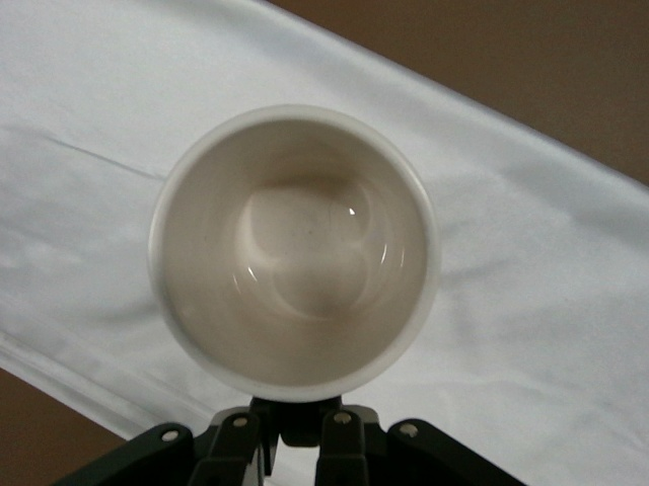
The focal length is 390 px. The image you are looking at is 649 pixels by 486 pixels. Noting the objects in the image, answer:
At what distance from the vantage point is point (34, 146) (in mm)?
326

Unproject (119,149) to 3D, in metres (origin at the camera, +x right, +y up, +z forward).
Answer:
(-0.170, 0.078, 0.319)

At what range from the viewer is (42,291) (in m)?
0.33

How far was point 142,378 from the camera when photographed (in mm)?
331

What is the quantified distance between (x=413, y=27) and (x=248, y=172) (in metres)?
0.22

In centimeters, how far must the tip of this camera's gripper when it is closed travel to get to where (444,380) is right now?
17.7

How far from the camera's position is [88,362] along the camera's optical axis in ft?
1.09

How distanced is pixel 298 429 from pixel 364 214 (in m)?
0.09

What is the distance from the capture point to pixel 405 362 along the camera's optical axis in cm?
30.4

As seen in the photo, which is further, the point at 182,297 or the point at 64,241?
the point at 64,241

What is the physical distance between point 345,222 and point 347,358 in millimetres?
67

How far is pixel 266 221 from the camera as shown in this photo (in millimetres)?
184

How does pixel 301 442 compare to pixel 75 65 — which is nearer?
pixel 301 442

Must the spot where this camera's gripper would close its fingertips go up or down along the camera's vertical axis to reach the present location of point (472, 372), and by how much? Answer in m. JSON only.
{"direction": "down", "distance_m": 0.039}

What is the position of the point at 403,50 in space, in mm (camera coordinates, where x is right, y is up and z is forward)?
(58, 148, 296)

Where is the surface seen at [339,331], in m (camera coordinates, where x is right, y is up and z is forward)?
(0.005, -0.038, 0.170)

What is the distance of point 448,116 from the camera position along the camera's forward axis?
295 millimetres

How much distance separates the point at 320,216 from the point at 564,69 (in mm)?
234

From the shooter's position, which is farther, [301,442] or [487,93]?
[487,93]

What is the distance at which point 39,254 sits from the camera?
33.2cm

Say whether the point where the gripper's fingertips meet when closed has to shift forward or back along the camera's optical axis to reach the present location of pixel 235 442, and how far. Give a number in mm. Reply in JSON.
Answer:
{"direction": "back", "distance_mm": 58}

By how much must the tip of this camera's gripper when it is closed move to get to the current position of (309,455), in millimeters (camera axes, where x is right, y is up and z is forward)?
(-3, -110, 149)

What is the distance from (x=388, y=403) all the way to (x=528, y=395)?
0.351 feet

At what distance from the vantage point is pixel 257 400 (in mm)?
131

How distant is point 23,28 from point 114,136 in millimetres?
116
